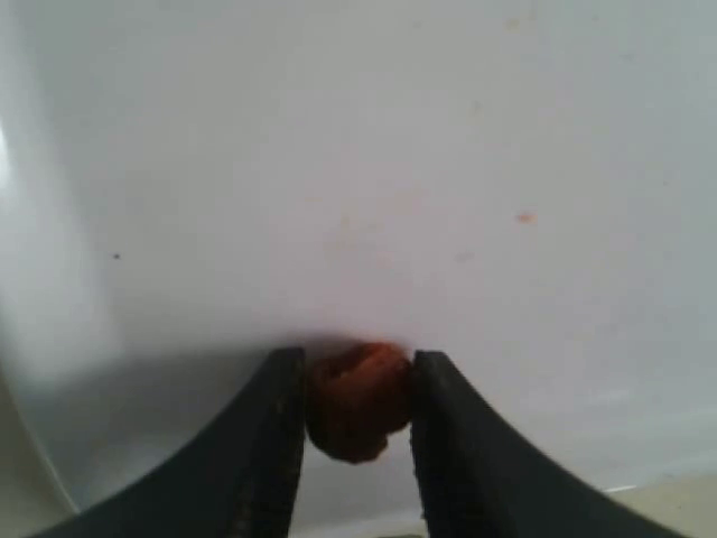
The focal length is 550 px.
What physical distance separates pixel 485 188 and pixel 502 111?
1.5cm

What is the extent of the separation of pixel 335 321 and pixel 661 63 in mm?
80

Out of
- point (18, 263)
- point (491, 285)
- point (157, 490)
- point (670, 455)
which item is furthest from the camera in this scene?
point (670, 455)

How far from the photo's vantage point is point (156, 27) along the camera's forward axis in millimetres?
89

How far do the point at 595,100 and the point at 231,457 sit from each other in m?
0.09

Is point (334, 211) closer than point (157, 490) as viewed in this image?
No

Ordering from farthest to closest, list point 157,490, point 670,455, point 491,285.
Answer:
point 670,455, point 491,285, point 157,490

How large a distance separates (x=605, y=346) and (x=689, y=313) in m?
0.02

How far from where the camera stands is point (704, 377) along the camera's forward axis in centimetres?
14.0

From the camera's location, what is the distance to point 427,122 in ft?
0.34

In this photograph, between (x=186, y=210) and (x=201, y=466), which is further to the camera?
(x=186, y=210)

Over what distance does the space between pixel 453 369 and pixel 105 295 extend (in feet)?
0.23

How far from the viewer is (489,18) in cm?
9.6

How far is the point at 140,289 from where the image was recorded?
109 millimetres

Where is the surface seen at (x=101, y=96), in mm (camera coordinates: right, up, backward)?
(-42, 24, -93)

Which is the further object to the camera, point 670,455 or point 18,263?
point 670,455

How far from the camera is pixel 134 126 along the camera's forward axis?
0.313 ft

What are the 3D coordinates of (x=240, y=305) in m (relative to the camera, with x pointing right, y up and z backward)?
(-0.024, -0.013, -0.113)

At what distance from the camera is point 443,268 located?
116 mm

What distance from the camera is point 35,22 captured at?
87 mm

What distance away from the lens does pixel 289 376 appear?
10.2 cm

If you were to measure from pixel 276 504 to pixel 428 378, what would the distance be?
0.111 feet

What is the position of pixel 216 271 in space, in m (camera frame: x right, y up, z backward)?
(-0.028, -0.006, -0.109)
